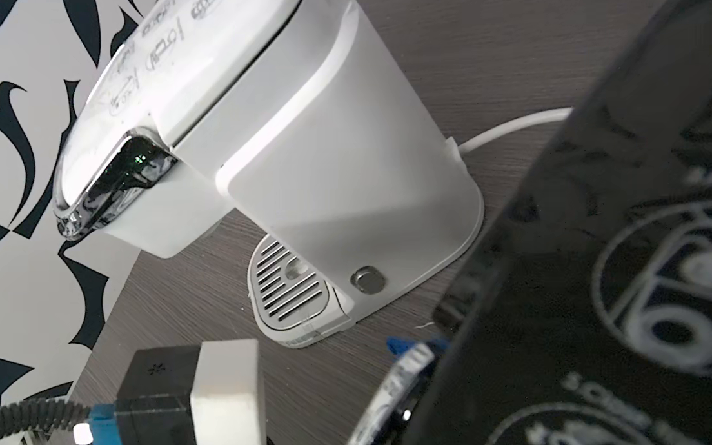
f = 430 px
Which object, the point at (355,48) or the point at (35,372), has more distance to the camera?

point at (35,372)

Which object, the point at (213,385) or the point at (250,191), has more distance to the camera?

point at (250,191)

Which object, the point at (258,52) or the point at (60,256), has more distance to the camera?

point at (60,256)

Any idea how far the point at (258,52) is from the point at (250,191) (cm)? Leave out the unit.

6.6

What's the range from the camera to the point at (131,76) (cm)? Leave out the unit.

20.4

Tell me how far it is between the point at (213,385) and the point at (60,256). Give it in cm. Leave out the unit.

57.9

